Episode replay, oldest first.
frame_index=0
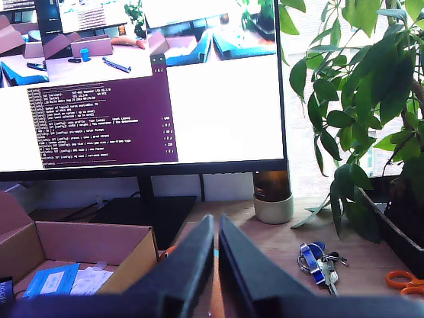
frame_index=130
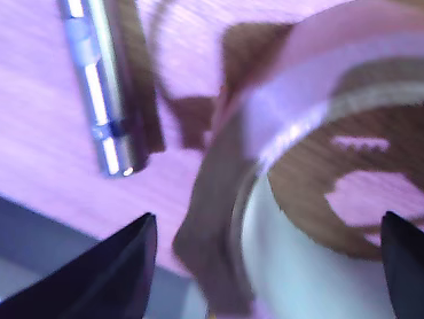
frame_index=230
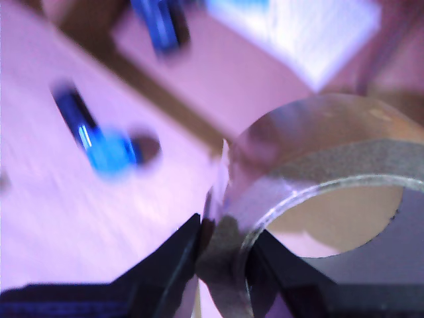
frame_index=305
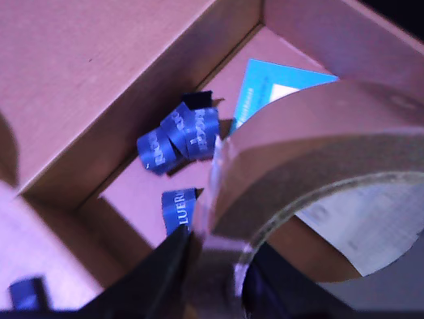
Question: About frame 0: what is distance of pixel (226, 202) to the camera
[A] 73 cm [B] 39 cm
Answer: A

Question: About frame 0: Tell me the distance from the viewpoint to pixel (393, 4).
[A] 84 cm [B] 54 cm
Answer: B

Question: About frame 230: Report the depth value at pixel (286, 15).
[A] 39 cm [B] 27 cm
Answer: B

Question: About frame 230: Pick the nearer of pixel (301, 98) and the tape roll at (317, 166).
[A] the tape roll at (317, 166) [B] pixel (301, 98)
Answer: A

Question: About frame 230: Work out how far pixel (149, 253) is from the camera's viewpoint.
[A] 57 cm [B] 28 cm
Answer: B

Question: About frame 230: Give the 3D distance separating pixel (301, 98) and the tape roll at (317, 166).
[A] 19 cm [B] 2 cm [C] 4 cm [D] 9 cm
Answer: A

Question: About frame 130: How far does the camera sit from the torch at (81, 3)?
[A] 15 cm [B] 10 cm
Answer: A

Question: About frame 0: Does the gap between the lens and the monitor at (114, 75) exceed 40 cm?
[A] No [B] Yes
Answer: B

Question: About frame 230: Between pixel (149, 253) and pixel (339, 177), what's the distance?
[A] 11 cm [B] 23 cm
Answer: B

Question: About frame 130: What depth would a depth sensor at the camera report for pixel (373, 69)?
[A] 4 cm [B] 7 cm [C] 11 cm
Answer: C

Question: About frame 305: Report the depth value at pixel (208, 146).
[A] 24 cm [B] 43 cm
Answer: A

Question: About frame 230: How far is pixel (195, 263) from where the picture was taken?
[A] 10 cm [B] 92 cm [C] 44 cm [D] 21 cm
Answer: A

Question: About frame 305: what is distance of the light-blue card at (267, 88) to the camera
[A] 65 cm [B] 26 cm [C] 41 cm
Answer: B

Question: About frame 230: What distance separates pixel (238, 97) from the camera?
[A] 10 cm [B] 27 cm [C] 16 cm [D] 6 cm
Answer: B

